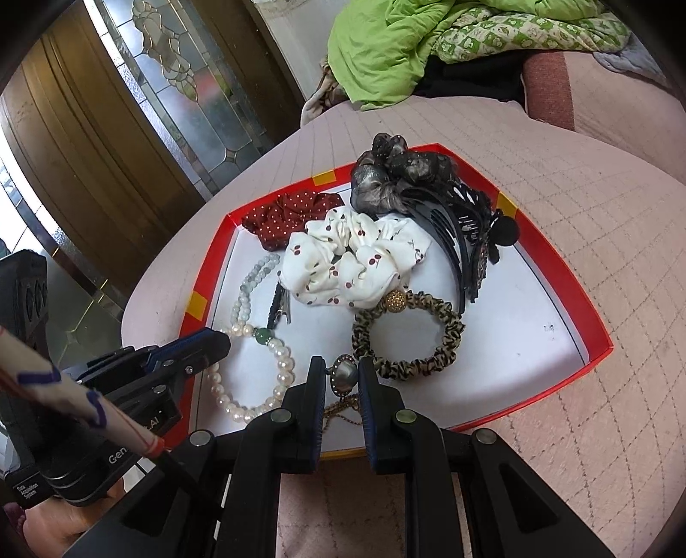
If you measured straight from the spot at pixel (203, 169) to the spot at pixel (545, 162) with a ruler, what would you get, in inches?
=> Around 35.9 inches.
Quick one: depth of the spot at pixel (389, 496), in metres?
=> Around 0.098 metres.
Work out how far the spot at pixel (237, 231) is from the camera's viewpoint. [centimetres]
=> Around 29.8 centimetres.
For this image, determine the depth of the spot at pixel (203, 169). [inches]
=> Around 28.5 inches.
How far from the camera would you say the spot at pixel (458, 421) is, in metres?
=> Around 0.110 metres.
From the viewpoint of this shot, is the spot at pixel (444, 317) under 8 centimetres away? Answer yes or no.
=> No.
